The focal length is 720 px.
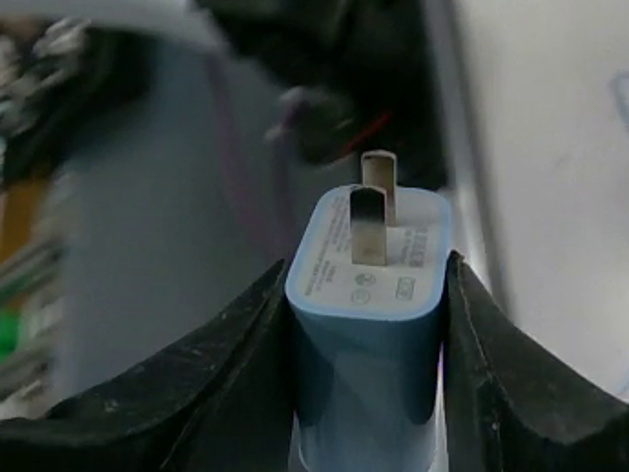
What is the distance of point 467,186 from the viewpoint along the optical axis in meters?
0.422

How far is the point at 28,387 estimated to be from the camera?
759 mm

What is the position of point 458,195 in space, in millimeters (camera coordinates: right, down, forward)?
(87, -24, 426)

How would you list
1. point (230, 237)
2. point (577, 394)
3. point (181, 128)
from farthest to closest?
point (181, 128) → point (230, 237) → point (577, 394)

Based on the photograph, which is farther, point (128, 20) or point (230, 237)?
point (230, 237)

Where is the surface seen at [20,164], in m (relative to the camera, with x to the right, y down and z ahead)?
(-0.340, -0.085, 0.874)

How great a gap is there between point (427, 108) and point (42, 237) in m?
0.524

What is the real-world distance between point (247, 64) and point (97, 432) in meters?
0.627

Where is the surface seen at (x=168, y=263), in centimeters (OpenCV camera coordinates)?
(-12.6, 2.3, 65.2)

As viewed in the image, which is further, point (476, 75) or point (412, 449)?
point (476, 75)

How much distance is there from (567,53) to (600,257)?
124 mm

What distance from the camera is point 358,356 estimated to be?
9.4 cm

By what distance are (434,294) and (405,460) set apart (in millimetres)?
87

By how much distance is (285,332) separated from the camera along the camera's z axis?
0.367 feet

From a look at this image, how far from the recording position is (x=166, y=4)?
40.0 centimetres

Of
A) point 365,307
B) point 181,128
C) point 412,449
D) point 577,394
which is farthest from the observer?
point 181,128

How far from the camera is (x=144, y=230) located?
2.285 ft

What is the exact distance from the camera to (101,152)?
808 mm

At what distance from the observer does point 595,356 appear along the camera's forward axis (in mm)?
345

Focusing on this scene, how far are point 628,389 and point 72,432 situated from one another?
0.340 metres

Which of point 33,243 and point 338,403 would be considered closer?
point 338,403

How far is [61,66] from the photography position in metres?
0.787

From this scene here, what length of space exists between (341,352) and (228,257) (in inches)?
19.62
